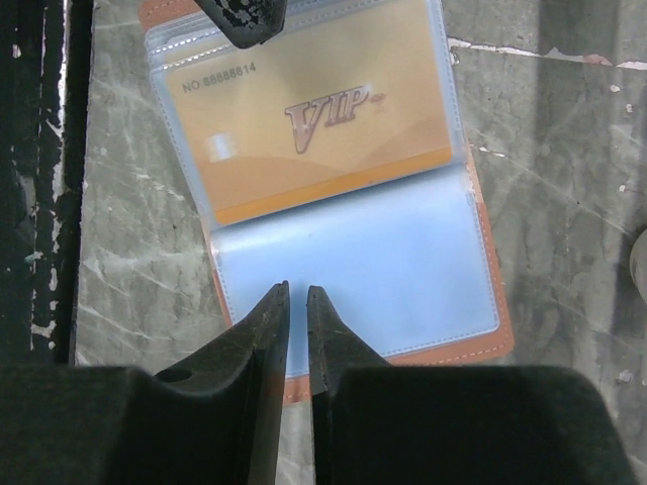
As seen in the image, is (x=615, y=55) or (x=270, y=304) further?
(x=615, y=55)

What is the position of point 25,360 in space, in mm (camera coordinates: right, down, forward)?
(-126, 50, 182)

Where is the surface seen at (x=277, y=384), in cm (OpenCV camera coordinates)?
(-1.1, 3.4, 10.6)

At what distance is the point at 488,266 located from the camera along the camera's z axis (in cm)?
16.0

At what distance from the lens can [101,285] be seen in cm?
17.6

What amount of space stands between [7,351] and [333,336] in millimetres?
163

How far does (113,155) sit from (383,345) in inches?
4.98

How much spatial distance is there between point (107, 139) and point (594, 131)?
0.18m

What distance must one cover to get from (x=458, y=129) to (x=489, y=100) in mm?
25

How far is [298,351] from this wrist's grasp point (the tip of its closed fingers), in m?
0.03

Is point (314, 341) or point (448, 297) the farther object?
point (448, 297)

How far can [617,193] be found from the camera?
6.49 inches

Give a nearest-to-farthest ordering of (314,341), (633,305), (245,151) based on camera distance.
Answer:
1. (314,341)
2. (245,151)
3. (633,305)

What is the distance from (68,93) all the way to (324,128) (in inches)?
4.01

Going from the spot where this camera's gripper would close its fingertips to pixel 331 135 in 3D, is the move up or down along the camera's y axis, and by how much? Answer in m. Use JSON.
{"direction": "up", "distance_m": 0.054}

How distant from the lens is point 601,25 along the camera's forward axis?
156 mm

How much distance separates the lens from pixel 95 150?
168 mm

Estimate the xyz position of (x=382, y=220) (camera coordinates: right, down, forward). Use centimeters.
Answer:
(2.1, -0.8, 15.7)

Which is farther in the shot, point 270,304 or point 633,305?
point 633,305

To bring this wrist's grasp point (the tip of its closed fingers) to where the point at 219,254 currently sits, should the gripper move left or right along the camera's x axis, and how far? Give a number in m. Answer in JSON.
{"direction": "left", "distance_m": 0.029}

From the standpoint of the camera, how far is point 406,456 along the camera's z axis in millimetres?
30

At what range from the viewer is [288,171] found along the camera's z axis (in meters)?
0.15

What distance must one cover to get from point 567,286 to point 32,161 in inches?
8.45

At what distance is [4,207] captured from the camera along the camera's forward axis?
0.17 metres

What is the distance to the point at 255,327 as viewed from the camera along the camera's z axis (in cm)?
10.2

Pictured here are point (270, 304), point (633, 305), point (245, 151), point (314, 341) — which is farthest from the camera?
point (633, 305)

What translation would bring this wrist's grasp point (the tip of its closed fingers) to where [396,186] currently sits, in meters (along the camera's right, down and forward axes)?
(0.035, -0.038, 0.006)
